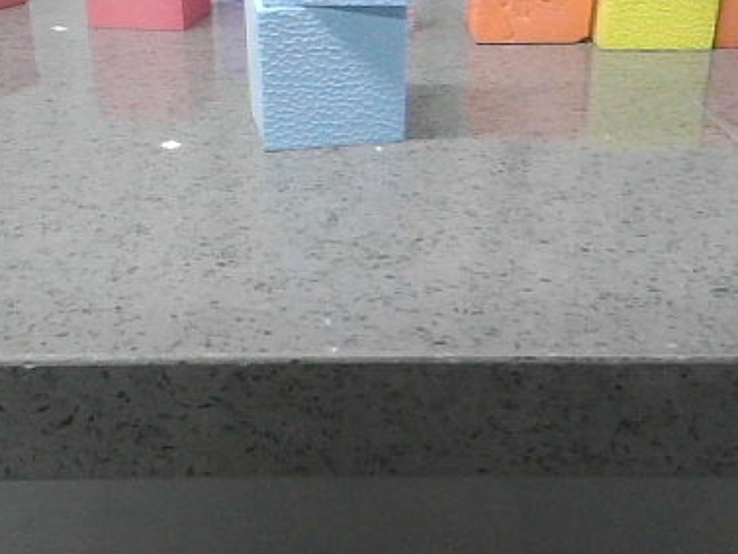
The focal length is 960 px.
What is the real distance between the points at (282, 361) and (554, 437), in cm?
7.8
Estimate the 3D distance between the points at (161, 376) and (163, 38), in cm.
36.3
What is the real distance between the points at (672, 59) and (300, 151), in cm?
25.0
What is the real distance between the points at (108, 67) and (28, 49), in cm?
9.8
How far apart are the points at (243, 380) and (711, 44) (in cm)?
38.6
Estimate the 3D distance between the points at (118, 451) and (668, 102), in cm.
38.9
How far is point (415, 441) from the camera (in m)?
0.264
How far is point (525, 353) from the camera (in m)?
0.255
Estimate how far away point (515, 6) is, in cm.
53.5
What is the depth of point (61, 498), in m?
0.295
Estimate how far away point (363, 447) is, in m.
0.265
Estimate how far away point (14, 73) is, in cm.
65.6
